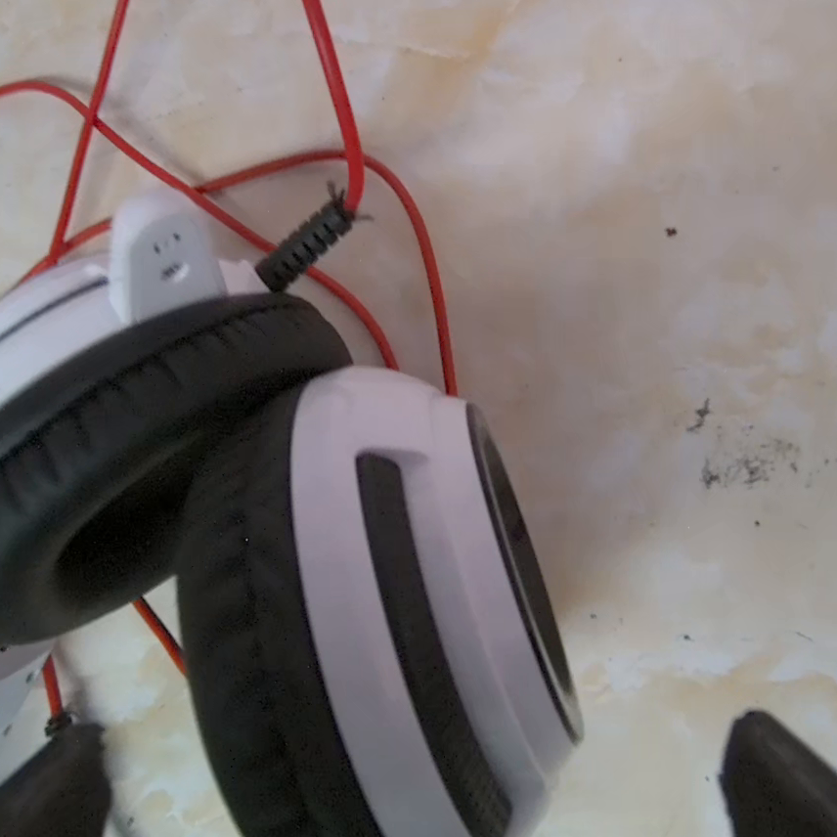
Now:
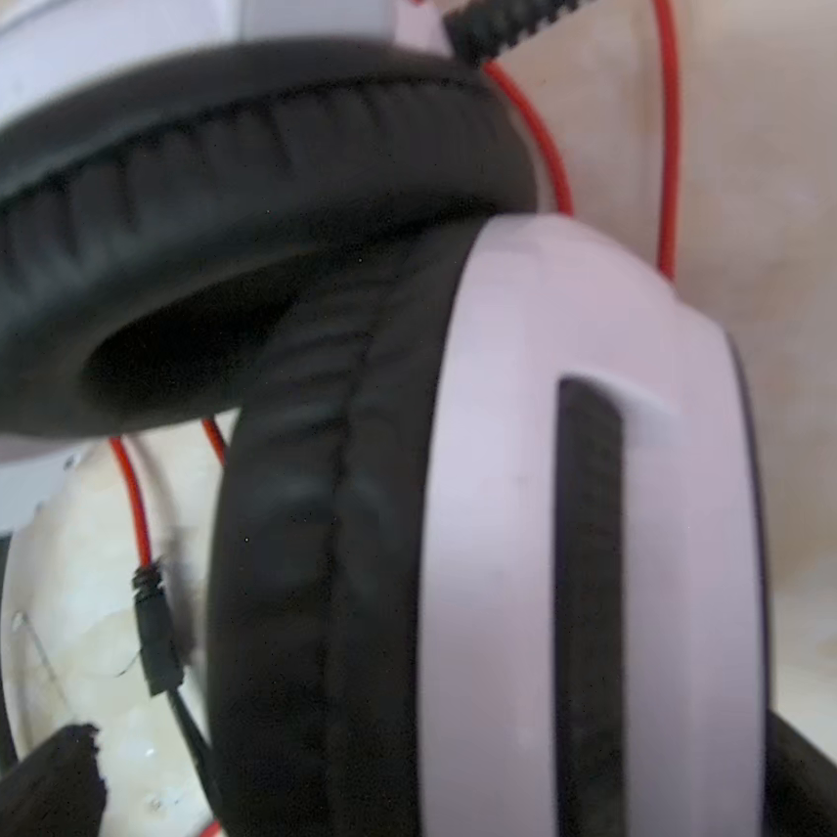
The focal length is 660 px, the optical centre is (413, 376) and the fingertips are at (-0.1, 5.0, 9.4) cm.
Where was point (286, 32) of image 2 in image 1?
[162, 311]
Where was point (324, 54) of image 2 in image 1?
[187, 316]
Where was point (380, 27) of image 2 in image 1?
[217, 292]
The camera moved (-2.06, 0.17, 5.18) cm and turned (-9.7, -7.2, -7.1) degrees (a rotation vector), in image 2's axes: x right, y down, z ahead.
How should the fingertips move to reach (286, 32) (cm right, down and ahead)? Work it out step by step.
Match in image 1: (162, 311)
Lens distortion: small, but non-square pixels can throw off triangulation
Depth by eye ~ 7.6 cm
Right of the camera ~ -1.5 cm
Down from the camera ~ -3.7 cm
From the fingertips = (right, down, depth) - fingertips = (-1.5, -3.7, 7.6) - (-0.1, 5.0, 9.4) = (-1.4, -8.7, -1.8) cm
Between the fingers? no
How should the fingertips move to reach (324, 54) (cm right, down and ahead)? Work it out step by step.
Match in image 1: (187, 316)
Lens distortion: small, but non-square pixels can throw off triangulation
Depth by eye ~ 7.6 cm
Right of the camera ~ -1.0 cm
Down from the camera ~ -3.4 cm
From the fingertips = (right, down, depth) - fingertips = (-1.0, -3.4, 7.6) - (-0.1, 5.0, 9.4) = (-0.9, -8.4, -1.8) cm
Between the fingers? no
